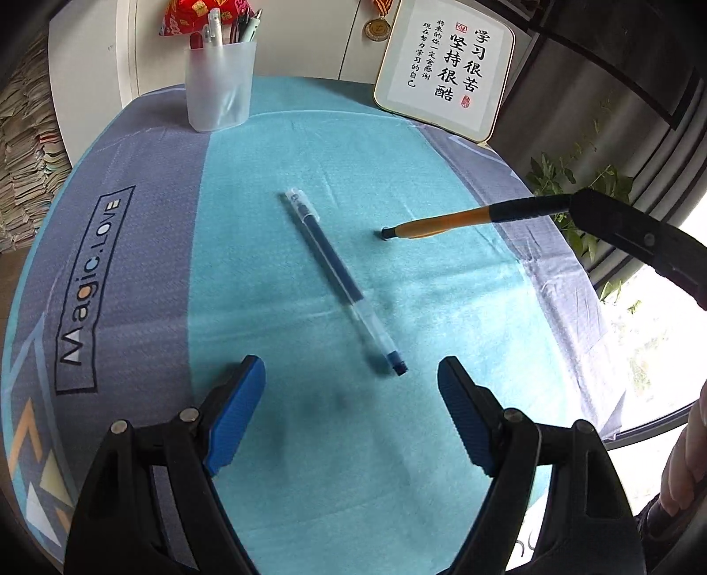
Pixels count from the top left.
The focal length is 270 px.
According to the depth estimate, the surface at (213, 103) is 18.9 centimeters from the camera.
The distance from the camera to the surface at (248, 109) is 23.0 centimeters.
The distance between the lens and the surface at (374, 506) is 9.6 centimeters.
